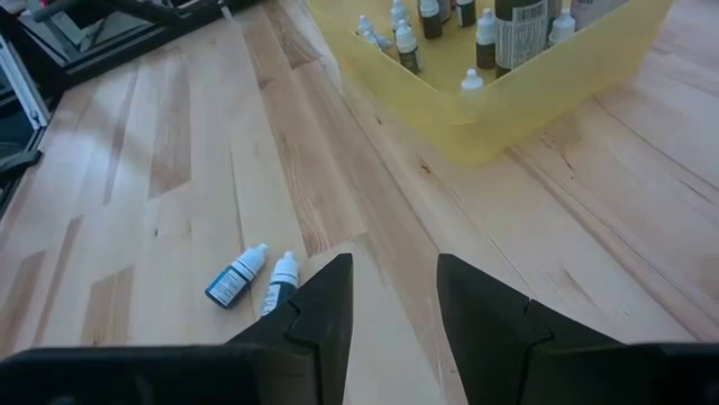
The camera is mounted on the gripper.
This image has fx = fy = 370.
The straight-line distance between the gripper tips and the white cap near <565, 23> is 25.0 cm.
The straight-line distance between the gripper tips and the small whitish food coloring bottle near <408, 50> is 26.9 cm.
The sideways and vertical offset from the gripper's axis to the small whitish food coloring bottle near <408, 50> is 3.1 cm to the right and 7.0 cm up.
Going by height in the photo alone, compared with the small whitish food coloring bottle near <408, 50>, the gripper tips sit lower.
